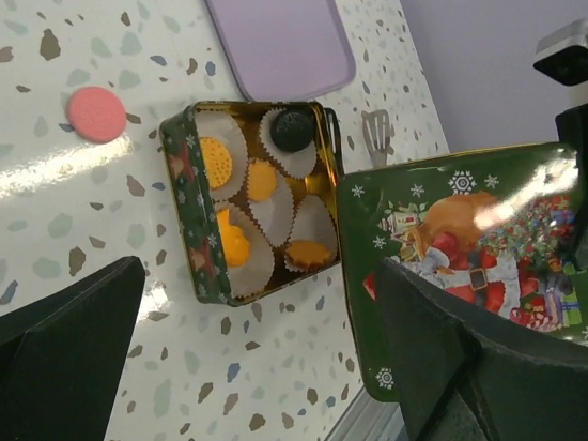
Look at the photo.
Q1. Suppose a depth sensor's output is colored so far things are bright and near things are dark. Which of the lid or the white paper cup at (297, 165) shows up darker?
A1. the lid

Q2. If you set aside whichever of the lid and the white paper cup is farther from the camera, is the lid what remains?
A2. yes

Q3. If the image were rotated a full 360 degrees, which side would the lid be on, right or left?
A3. right

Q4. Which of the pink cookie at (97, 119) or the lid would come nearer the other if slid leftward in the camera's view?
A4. the lid

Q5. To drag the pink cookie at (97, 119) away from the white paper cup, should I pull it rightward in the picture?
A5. no

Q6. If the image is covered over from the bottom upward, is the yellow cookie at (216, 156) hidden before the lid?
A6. no

